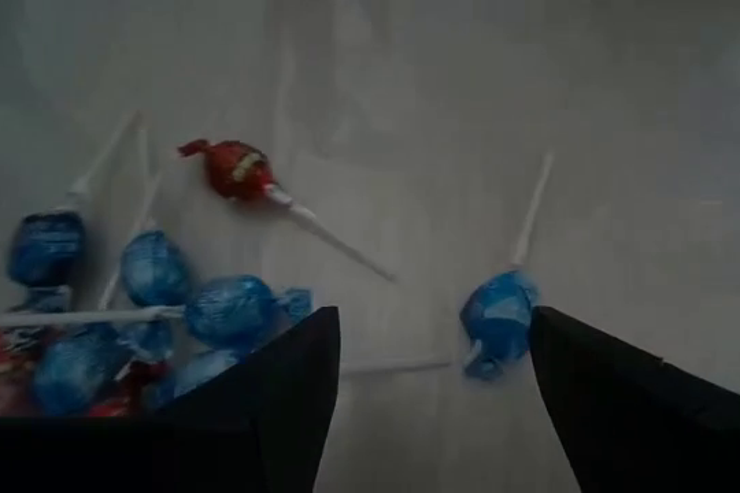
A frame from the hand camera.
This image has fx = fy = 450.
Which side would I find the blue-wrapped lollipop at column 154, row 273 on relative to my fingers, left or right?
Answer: left
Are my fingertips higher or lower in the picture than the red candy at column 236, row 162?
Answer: lower
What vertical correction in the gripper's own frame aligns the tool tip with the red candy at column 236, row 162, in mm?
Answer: up: 30 mm
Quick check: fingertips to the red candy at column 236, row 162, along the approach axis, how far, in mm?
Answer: 59 mm
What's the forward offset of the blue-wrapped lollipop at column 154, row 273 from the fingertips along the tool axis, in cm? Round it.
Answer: 3 cm
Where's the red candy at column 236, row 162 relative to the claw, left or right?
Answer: left
